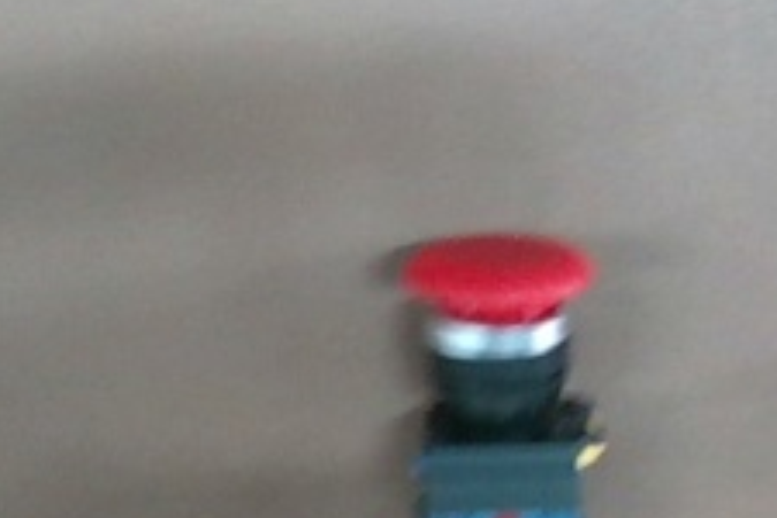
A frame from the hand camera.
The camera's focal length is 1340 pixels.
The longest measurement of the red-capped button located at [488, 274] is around 38 mm.
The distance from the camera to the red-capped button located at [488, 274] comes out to 266 mm.
